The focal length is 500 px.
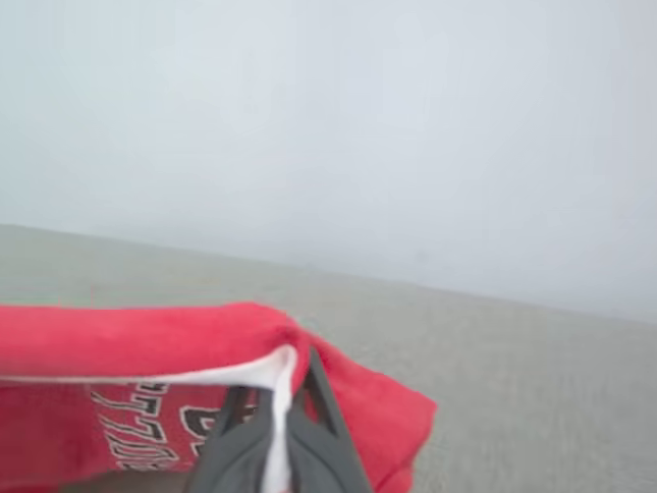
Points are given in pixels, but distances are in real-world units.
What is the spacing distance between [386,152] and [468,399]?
34.8 cm

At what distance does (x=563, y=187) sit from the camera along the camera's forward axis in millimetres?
542

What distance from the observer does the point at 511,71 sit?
0.500m

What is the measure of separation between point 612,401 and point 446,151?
1.078ft

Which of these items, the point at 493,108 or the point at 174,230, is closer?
the point at 493,108

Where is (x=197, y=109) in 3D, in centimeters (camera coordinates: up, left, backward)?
(16.8, 16.4, -61.6)

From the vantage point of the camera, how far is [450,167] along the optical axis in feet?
1.857

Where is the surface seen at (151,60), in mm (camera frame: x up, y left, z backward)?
(223, 215, -598)

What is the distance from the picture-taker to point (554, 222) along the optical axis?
56.3 cm

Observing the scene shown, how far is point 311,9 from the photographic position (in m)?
0.524

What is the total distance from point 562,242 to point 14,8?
2.350 ft

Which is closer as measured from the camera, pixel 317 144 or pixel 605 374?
pixel 605 374

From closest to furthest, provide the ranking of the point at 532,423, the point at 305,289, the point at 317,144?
the point at 532,423, the point at 305,289, the point at 317,144

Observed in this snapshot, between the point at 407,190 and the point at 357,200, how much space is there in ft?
0.206

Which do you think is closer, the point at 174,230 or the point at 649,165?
the point at 649,165

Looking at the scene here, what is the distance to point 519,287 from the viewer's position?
2.000 feet

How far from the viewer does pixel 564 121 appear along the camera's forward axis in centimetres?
51.0

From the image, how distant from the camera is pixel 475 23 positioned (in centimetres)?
48.8

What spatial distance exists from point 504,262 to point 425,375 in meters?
0.331

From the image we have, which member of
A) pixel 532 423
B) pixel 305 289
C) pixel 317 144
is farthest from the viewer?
pixel 317 144

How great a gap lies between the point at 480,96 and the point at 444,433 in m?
0.366

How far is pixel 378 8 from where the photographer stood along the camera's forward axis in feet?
1.657

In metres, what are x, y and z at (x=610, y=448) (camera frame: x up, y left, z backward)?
(-0.106, -0.146, -0.262)
